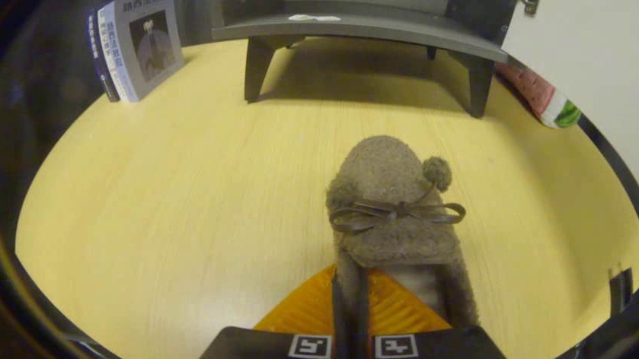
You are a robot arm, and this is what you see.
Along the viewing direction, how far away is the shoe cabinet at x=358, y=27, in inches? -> 8.4 inches
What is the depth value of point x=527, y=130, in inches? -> 11.6 inches
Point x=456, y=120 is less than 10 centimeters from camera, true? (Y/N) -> N
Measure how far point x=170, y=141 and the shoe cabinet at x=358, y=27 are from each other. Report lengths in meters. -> 0.271 meters
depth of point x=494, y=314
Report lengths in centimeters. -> 13.8 centimeters
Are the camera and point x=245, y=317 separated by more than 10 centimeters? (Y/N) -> Y
